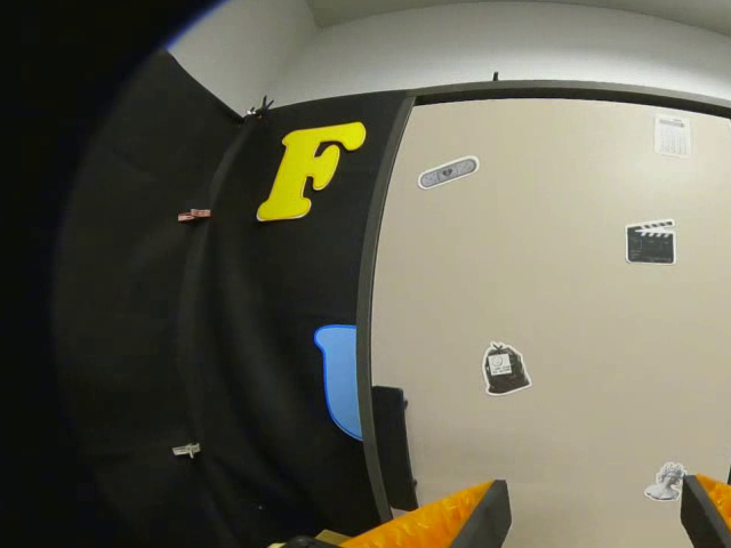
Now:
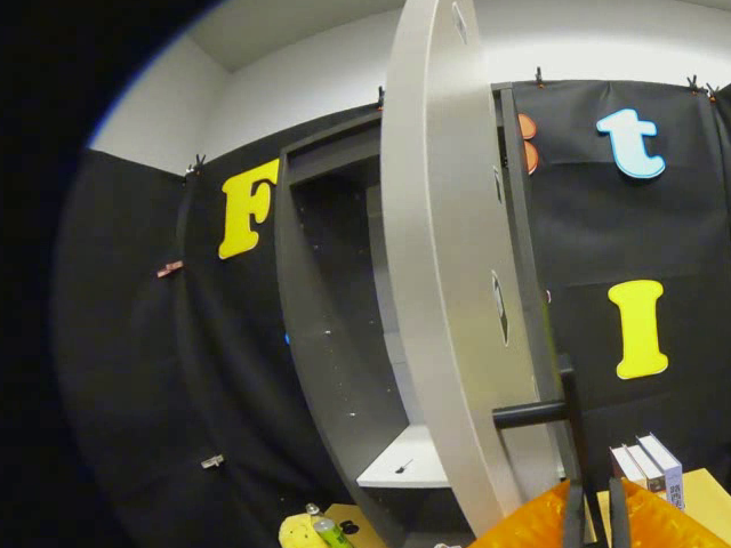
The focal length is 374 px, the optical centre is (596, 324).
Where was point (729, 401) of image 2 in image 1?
out of view
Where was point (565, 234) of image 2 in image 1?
hidden
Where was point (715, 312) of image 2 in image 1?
out of view
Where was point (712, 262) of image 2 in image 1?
out of view
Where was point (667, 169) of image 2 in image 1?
out of view
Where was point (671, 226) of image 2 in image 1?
out of view
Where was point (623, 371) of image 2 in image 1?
hidden
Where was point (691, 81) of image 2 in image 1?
out of view
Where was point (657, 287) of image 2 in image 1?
out of view
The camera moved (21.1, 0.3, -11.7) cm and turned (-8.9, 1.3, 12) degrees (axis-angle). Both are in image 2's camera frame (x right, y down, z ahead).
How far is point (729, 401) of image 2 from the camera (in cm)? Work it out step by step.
Same point in image 1: out of view, so can't triangulate
Depth by eye ≈ 124.4 cm
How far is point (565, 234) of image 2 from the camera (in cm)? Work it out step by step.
Same point in image 1: hidden, so can't triangulate
Depth by eye ≈ 107.7 cm
